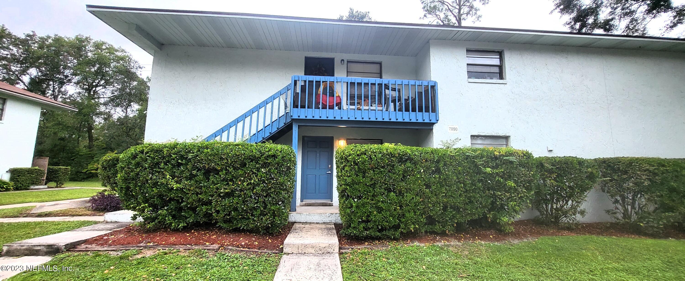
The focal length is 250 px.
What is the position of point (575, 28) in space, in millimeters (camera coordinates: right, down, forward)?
(11409, -5462, 12086)

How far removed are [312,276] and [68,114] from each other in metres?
28.0

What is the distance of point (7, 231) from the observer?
4531mm

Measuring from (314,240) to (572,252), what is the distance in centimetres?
400

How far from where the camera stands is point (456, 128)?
6391 millimetres

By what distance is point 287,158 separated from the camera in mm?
4348

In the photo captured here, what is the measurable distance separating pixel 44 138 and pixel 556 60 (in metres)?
32.8

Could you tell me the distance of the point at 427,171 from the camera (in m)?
4.25

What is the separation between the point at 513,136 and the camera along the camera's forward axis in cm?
647

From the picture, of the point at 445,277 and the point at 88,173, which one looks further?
the point at 88,173

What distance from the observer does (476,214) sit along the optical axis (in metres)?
4.39

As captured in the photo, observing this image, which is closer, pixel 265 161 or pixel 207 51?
pixel 265 161

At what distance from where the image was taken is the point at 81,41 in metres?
22.0

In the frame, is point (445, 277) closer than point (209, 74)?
Yes

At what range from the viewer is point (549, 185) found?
4965 mm

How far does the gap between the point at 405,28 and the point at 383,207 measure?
4.49 m

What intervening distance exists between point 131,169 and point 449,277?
5.12m

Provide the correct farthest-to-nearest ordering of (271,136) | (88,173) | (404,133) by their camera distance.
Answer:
(88,173) → (404,133) → (271,136)

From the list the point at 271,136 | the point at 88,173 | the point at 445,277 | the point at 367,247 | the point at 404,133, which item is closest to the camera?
the point at 445,277

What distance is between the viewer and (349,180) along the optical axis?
13.5ft

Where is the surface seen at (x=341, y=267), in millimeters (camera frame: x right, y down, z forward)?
(-7, 1654, 3236)

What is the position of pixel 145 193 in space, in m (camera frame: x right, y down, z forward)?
(-3.31, 0.88, 4.15)

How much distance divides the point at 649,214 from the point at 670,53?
5650 millimetres
